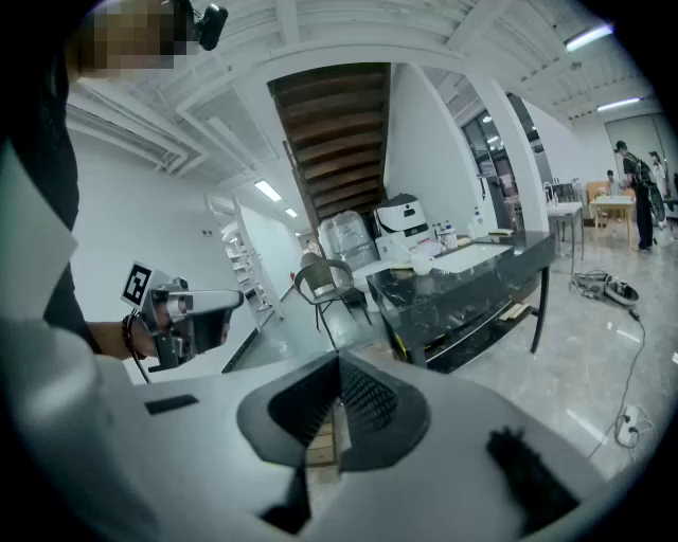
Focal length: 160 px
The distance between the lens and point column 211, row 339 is 0.19 m.
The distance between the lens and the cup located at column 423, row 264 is 0.60 m.
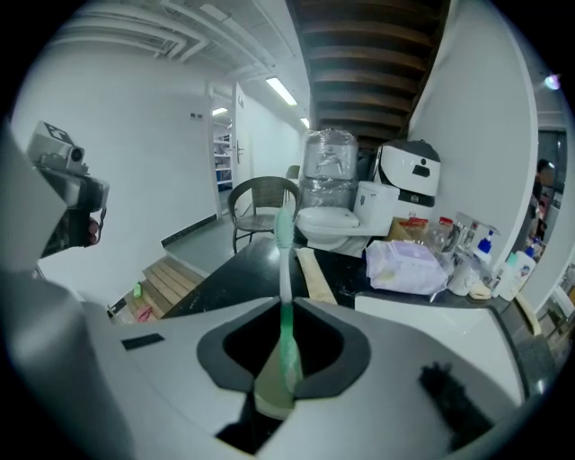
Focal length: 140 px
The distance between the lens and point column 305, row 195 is 1.27 m.
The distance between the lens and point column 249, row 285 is 0.24 m.
